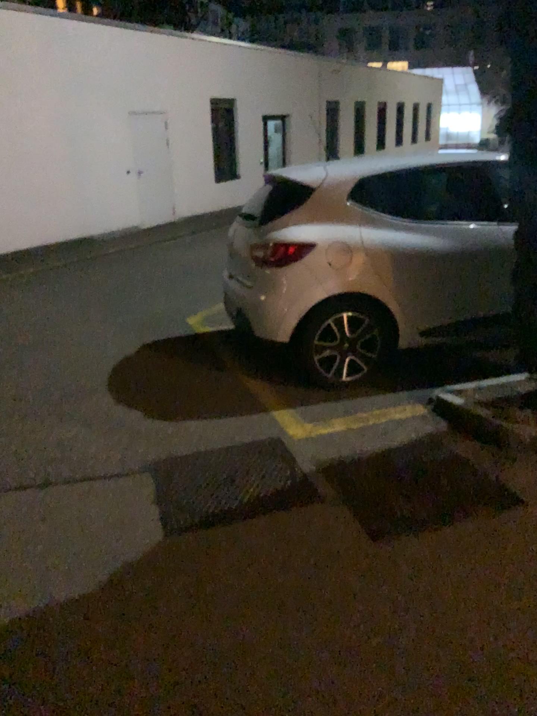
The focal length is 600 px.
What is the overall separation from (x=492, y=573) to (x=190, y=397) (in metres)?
2.23

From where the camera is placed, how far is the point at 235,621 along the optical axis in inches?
78.5

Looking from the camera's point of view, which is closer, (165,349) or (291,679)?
(291,679)

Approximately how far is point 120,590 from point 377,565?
0.94 m

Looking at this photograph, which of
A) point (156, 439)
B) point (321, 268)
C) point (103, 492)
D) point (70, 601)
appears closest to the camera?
point (70, 601)

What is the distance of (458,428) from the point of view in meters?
3.21

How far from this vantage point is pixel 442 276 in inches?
148

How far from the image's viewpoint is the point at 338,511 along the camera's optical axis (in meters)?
2.56

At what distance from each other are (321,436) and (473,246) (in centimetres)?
155

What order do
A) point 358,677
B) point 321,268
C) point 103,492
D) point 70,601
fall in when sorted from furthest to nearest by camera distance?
1. point 321,268
2. point 103,492
3. point 70,601
4. point 358,677

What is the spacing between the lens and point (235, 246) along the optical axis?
4.03 m

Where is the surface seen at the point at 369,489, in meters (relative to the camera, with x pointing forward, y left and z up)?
(2.71, -0.46, -0.63)

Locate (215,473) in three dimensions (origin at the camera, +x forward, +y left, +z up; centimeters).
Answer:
(296, 26, -60)

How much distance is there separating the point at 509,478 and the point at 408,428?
72 cm

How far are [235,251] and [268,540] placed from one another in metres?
2.19

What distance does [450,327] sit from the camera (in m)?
3.85

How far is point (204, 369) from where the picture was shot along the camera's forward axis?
173 inches

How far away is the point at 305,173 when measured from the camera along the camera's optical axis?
3854 millimetres

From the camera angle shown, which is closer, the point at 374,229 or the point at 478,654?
the point at 478,654

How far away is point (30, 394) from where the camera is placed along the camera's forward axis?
405cm

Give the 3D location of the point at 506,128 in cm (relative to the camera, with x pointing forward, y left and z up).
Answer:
(294, -117, 108)

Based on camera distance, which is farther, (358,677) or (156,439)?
(156,439)

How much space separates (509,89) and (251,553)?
237 cm
